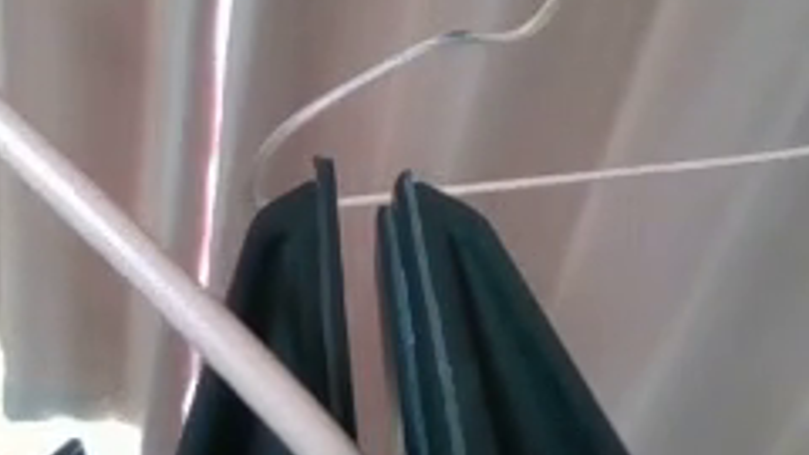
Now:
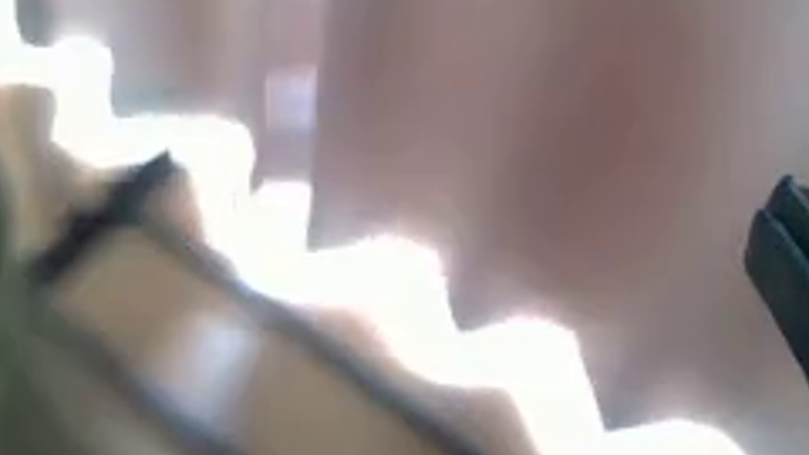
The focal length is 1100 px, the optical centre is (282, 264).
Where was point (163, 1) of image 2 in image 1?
[65, 324]
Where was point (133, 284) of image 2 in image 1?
out of view
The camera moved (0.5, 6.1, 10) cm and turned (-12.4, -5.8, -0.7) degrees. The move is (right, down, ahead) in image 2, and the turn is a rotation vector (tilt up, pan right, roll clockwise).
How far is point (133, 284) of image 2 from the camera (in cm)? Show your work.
Match in image 1: out of view, so can't triangulate
Depth: about 111.4 cm
